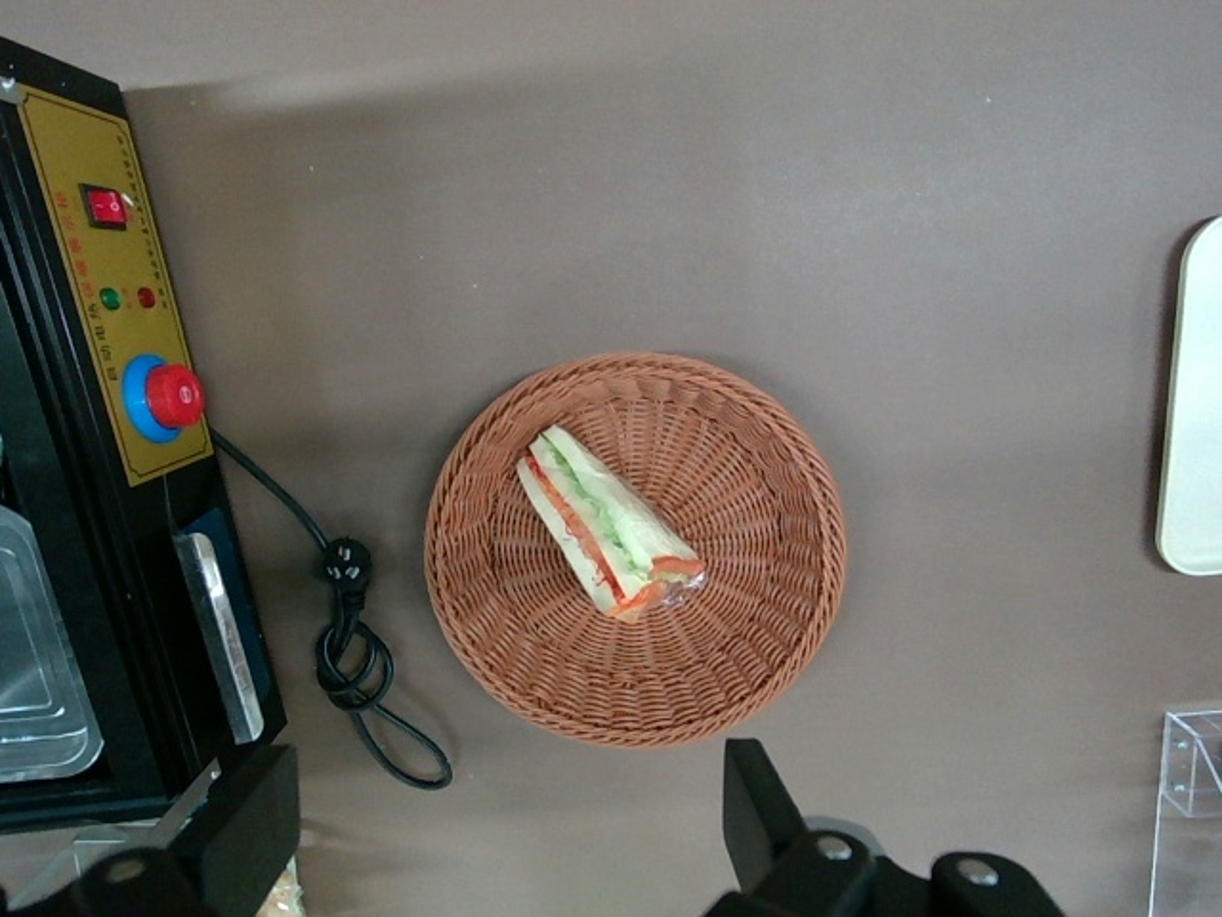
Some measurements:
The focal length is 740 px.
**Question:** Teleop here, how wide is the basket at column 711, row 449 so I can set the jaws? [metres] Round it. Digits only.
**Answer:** 0.30

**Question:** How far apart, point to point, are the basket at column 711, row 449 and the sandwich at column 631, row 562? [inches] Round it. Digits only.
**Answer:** 5

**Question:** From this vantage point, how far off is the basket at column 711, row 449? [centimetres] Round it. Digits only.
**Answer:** 54

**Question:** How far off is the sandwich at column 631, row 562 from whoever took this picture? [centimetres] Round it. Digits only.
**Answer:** 47

